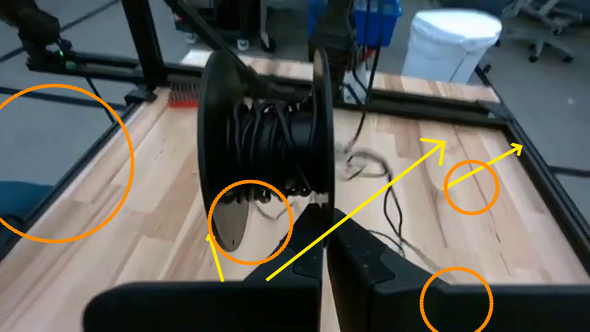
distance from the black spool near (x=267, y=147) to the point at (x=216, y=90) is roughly 29 millimetres
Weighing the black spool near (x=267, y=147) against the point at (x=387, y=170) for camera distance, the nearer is the black spool near (x=267, y=147).
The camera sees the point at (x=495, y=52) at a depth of 2778 millimetres.
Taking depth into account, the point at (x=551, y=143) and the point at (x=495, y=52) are 1351 millimetres apart.
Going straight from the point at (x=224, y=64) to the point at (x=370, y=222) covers 348 millimetres.
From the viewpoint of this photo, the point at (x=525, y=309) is 36 millimetres away.
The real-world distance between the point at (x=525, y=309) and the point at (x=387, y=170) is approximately 476 millimetres.
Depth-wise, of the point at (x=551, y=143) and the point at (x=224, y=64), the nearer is the point at (x=224, y=64).
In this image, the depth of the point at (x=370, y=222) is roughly 419 millimetres.
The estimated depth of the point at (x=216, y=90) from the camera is 112 millimetres.
